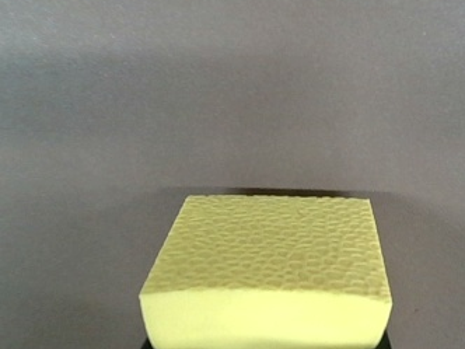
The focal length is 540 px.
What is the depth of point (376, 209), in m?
0.199
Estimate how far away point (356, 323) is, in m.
0.127
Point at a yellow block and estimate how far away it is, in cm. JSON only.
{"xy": [266, 303], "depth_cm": 12.5}
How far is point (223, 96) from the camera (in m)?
0.196
